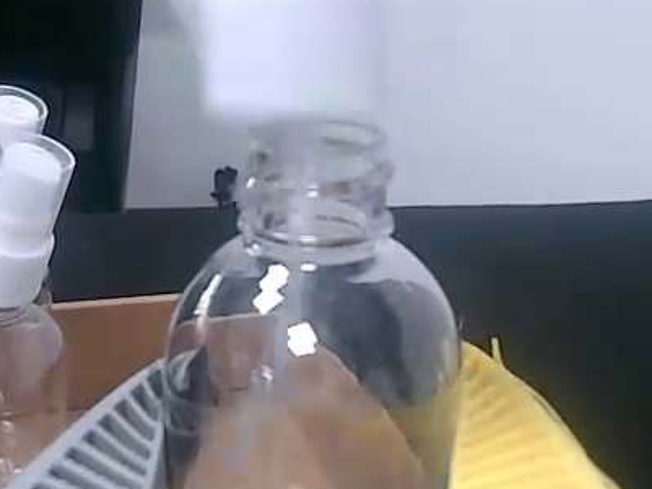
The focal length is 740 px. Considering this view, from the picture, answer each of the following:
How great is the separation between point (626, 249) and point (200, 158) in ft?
4.442

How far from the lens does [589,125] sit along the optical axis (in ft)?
2.980

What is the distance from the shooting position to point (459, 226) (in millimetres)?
597

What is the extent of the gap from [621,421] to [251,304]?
0.365 meters

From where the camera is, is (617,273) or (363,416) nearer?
(363,416)

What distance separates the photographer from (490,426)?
0.345 ft

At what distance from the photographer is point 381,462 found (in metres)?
0.096

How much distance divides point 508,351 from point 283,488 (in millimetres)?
372

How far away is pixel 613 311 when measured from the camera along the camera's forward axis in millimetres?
519

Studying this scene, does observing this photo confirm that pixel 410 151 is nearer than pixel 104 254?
No

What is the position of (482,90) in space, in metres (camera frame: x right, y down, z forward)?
(0.225, -0.223, 1.071)

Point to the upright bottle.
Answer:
(303, 337)

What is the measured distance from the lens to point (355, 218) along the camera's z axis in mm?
93

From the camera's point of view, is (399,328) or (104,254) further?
(104,254)

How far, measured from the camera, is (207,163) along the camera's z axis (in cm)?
184.5

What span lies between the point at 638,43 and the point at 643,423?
22.57 inches

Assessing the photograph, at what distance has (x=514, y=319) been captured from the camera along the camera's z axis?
483mm

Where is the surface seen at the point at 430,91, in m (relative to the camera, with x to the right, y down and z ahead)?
(0.164, -0.242, 1.172)
